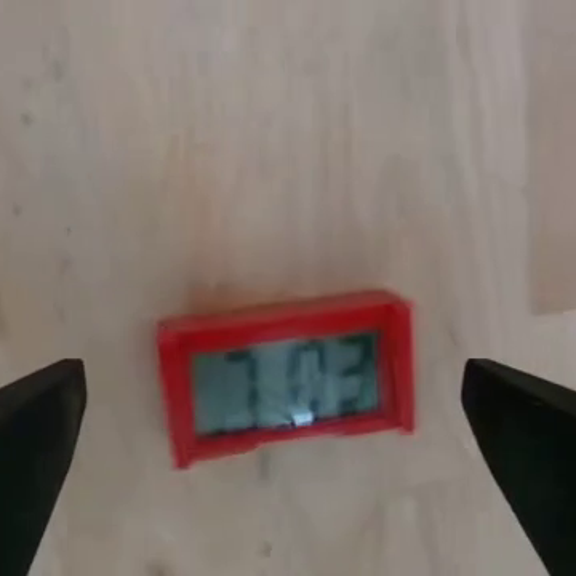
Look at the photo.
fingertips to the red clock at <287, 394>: 0.7 cm
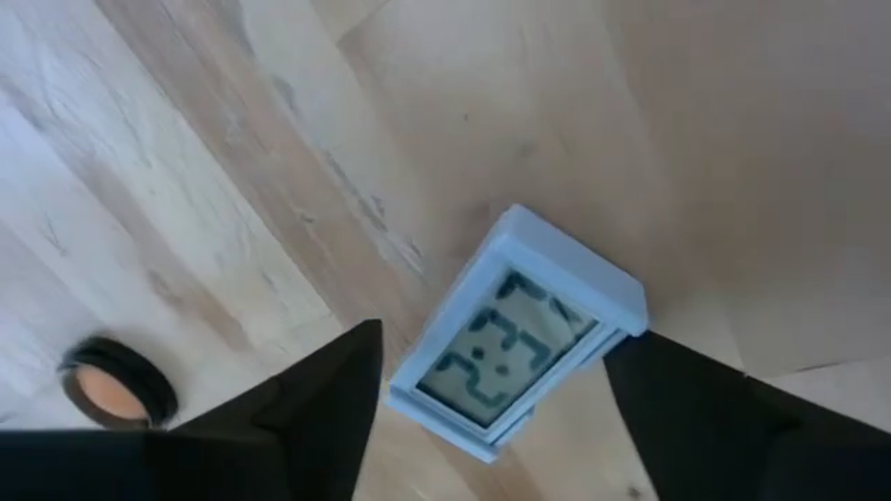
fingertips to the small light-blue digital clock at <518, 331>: 1.7 cm
